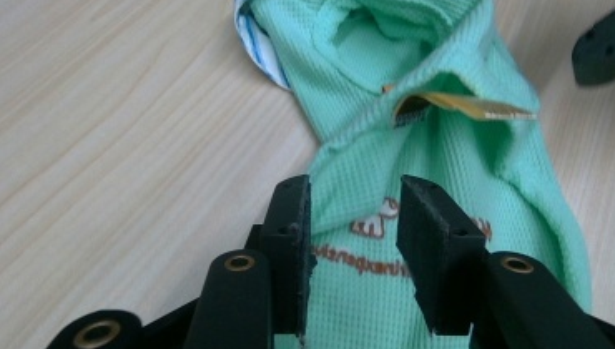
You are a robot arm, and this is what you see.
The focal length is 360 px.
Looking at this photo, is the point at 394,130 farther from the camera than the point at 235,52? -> No
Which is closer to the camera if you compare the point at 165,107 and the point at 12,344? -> The point at 12,344
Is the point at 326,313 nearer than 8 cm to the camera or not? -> No
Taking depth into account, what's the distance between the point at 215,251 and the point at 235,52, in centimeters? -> Approximately 12 cm
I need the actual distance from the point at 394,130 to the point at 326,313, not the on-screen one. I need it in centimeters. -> Approximately 9 cm
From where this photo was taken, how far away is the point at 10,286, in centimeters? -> Approximately 15 cm
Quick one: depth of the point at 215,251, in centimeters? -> Approximately 16 cm
